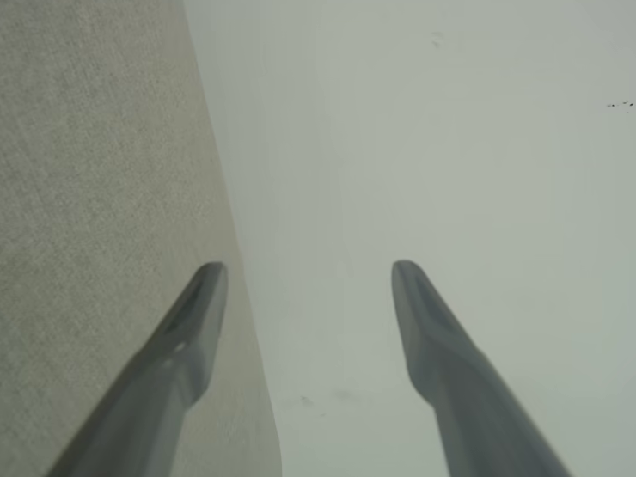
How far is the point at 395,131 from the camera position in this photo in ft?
2.01

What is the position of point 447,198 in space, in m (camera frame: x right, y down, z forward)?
(0.204, -0.064, 0.664)

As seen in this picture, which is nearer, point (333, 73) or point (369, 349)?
point (333, 73)

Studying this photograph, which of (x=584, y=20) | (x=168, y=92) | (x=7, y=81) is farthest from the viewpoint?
(x=584, y=20)

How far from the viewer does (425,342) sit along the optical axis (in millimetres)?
82

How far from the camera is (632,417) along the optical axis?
91.7 centimetres

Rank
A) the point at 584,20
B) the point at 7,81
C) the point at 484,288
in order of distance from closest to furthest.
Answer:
the point at 7,81, the point at 584,20, the point at 484,288

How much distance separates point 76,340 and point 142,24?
0.618 ft

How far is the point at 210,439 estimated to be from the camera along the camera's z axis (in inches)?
13.41

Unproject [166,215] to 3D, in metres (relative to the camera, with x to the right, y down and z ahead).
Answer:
(-0.100, -0.015, 0.279)

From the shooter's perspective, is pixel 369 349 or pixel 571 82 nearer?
pixel 571 82

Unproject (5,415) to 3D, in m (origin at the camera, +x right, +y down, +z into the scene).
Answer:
(-0.116, 0.066, 0.153)

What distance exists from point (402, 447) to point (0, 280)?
3.551 feet

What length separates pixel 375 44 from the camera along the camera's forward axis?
55.2 centimetres

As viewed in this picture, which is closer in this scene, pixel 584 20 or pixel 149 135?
pixel 149 135

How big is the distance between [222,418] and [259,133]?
0.41 metres

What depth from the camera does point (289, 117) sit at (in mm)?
611

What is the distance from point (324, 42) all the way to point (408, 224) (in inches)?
12.10

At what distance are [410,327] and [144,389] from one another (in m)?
0.05

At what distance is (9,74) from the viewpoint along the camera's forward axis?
0.16 m

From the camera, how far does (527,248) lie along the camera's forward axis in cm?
70.3

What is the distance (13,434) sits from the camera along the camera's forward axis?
156mm

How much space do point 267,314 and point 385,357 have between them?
26.2cm
